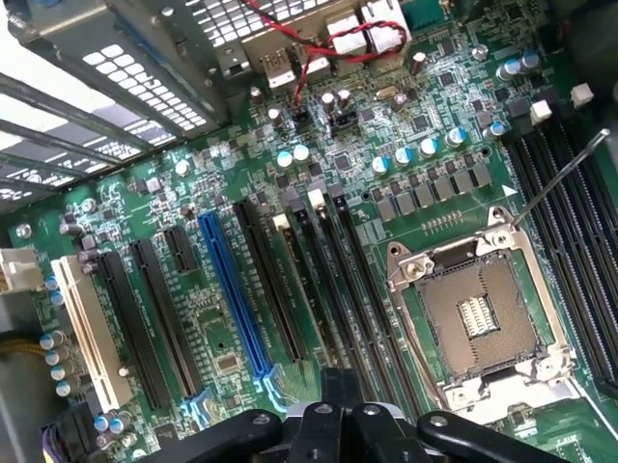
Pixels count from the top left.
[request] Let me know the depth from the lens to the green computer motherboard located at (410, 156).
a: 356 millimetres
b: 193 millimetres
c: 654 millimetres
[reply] b
